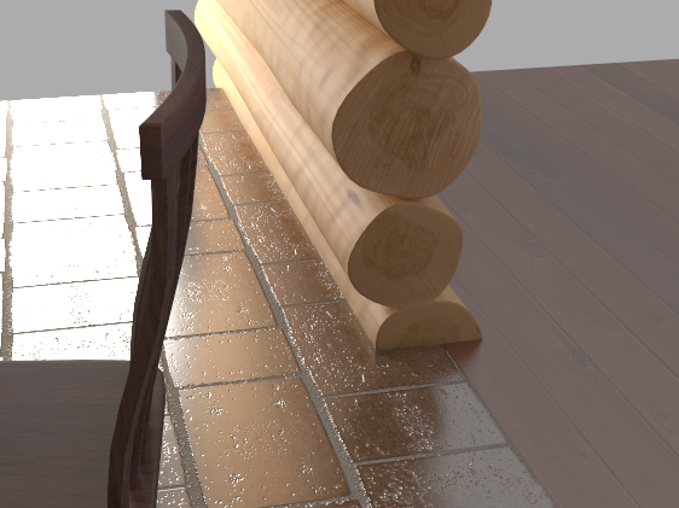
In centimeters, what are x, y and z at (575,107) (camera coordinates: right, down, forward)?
(111, -69, 520)

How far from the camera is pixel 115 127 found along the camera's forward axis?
480 cm

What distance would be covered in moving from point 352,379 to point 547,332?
655 mm

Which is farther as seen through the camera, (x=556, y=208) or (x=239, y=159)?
(x=239, y=159)

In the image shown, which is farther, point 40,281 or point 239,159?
point 239,159

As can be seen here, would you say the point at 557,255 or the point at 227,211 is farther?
the point at 227,211

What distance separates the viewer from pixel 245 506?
8.09ft

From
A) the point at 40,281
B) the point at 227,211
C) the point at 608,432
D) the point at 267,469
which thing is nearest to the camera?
the point at 267,469

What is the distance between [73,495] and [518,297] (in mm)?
2444

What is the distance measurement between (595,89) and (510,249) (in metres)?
2.00

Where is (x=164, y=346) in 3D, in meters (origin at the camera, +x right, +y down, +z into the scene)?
(-0.51, 0.27, 3.09)

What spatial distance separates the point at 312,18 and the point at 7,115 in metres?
2.24

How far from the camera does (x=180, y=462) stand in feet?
8.53

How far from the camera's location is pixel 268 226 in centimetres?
388

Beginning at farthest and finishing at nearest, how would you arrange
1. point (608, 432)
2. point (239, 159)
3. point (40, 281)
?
point (239, 159) > point (40, 281) > point (608, 432)

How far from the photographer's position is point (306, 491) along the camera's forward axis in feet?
8.28

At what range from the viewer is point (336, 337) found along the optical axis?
10.4 ft

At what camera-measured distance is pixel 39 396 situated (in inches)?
52.4

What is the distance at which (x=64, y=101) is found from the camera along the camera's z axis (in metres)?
5.12

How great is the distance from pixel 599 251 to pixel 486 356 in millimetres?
864

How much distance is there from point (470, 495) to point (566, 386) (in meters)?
0.58

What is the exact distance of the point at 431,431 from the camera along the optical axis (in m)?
2.76

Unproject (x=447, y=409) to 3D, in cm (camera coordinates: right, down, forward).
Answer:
(28, 41, 286)
